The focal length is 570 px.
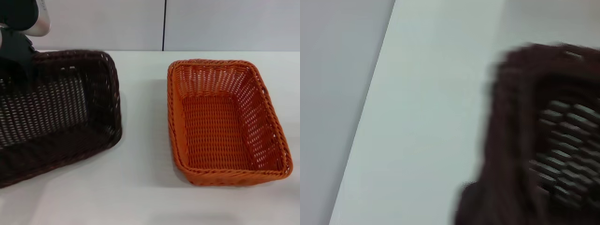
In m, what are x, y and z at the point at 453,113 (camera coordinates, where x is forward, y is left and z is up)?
(0.499, -0.003, -0.001)

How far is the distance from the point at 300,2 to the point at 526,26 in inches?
7.92

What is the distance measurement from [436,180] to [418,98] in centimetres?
8.1

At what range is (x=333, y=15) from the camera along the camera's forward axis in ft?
1.750

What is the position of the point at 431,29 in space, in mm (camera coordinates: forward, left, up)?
(536, 18, 78)

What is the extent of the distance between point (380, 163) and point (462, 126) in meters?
0.103

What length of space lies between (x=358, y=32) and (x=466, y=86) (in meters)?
0.138

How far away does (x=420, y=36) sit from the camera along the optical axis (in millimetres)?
544

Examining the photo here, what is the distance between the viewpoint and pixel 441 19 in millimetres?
528

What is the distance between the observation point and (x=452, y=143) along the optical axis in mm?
494

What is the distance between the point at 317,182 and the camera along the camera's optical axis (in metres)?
0.571

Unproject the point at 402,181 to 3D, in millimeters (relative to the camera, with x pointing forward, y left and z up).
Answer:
(531, 44, -65)

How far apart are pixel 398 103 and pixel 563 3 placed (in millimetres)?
183

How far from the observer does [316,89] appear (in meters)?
0.537

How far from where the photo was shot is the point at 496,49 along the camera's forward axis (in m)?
0.482

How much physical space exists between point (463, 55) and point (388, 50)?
0.093 m

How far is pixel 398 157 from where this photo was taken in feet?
1.764

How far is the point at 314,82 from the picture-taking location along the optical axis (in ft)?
1.750
